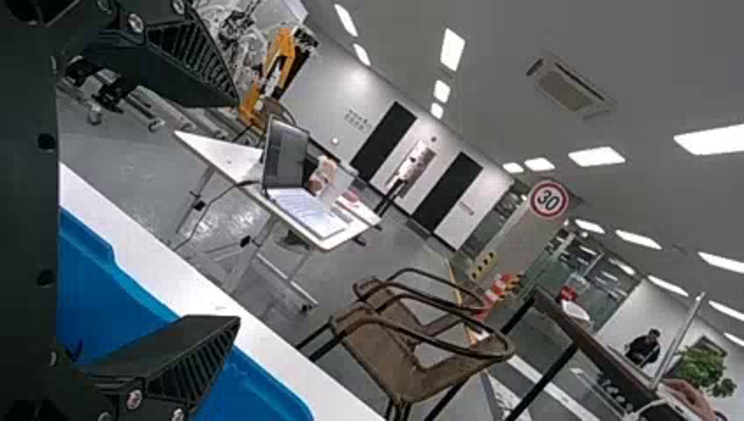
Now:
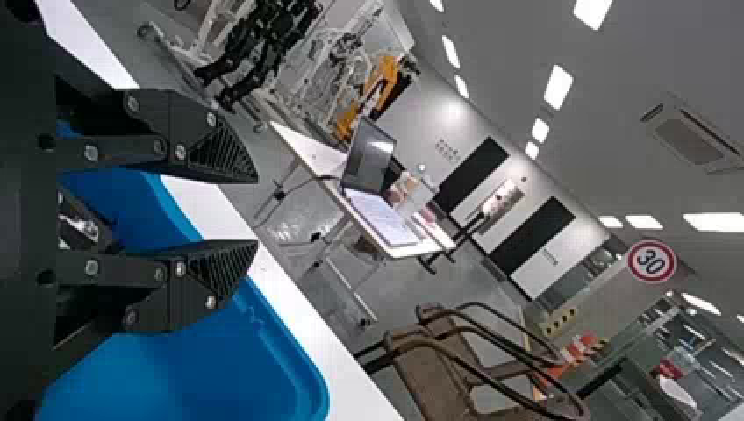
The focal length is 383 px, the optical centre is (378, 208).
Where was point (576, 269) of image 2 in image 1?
[490, 215]
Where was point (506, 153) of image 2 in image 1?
[413, 116]
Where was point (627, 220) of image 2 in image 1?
[526, 164]
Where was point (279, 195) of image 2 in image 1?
[199, 205]
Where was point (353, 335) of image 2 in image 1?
[296, 322]
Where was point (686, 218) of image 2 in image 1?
[572, 157]
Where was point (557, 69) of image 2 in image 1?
[448, 32]
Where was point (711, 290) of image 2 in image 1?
[596, 213]
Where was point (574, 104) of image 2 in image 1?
[468, 65]
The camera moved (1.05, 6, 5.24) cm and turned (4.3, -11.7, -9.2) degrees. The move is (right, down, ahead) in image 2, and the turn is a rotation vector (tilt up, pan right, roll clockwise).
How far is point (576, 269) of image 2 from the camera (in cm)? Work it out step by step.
Match in image 1: (490, 215)
Lens distortion: small
Corrected for the turn = (490, 215) rotated by (-4.3, 11.7, 9.2) degrees = (577, 272)
Disparity in y = 272 - 269 = 3 px, too small to triangulate
Estimated depth: about 867.0 cm
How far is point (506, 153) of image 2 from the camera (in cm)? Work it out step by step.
Match in image 1: (413, 116)
Lens distortion: small
Corrected for the turn = (413, 116) rotated by (-4.3, 11.7, 9.2) degrees = (506, 156)
Disparity in y = 156 - 153 = 3 px, too small to triangulate
Estimated depth: about 847.8 cm
